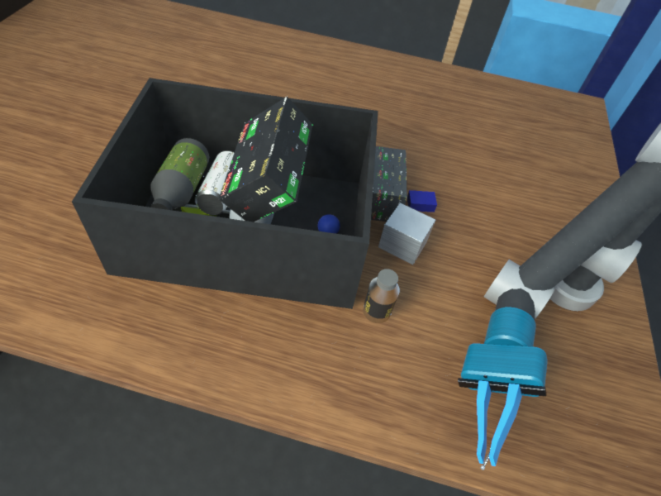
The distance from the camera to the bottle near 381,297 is 27in.
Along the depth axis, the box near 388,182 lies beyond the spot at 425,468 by 9in.
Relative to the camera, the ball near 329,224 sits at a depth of 32in.
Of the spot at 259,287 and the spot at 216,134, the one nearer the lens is the spot at 259,287.
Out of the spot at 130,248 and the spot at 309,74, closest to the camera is the spot at 130,248.
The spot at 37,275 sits 29in from the camera.
